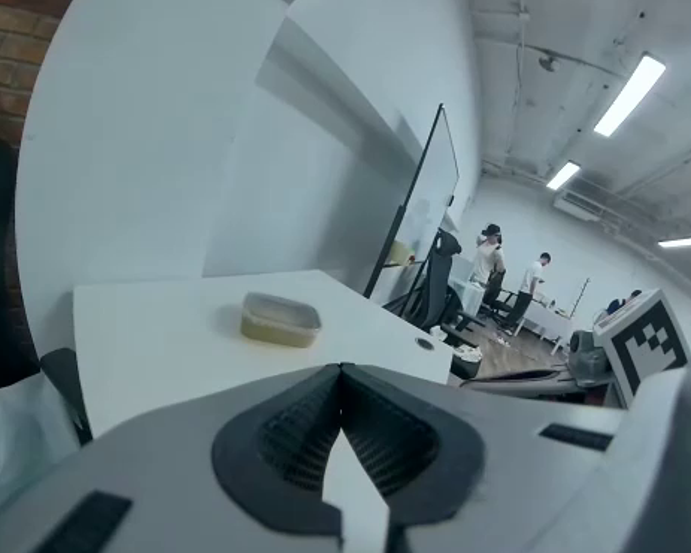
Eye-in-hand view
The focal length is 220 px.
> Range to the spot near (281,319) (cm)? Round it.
42 centimetres
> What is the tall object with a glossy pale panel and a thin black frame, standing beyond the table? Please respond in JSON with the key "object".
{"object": "whiteboard"}
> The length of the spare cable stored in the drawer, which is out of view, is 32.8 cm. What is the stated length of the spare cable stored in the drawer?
32.8 cm
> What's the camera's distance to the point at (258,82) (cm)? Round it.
52 centimetres
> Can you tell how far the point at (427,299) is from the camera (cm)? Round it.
137 centimetres
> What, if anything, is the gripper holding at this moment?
Nothing
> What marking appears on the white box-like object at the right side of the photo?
It bears a black-and-white square marker pattern resembling a fiducial tag.
